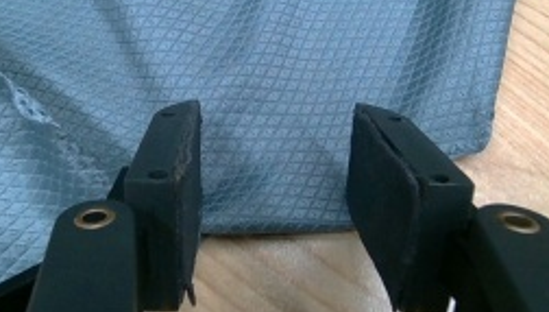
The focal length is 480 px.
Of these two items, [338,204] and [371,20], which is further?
[371,20]

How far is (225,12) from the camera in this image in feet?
0.423

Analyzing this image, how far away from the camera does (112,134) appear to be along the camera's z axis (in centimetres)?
10.1

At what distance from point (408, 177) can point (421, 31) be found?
73 millimetres

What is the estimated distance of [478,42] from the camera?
128mm

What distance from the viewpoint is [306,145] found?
0.380 feet

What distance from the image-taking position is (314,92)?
12.2 cm

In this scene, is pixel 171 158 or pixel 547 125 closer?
pixel 171 158

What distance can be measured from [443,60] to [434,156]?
6.0 centimetres

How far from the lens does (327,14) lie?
0.132 m

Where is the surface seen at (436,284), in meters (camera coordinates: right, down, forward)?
(0.024, 0.019, 0.072)

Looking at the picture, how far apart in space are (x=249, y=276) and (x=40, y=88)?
6.5cm

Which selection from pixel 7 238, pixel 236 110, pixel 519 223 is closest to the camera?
pixel 519 223

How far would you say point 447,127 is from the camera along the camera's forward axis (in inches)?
4.74

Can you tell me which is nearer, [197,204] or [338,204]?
[197,204]

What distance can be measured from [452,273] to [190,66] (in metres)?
0.079

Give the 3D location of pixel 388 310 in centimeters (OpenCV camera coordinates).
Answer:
(2.4, 3.2, 10.4)

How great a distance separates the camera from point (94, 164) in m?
0.098

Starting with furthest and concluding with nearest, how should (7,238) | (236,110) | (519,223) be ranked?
(236,110) > (7,238) > (519,223)

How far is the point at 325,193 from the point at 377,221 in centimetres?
3.0

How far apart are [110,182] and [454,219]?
0.066 m

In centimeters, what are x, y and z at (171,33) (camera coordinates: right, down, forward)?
(-2.7, -3.2, 12.1)

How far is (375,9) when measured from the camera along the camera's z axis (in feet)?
0.440
